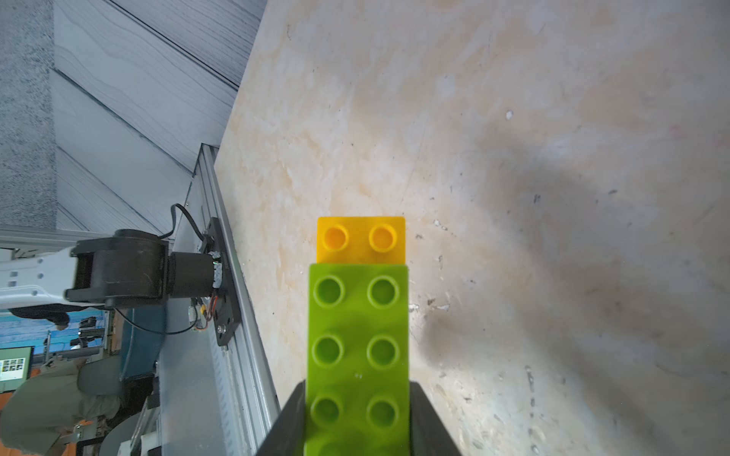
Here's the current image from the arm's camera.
Input: Is the green brick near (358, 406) within a radius of 6 cm around the gripper fingertips?
a: No
b: Yes
Output: b: Yes
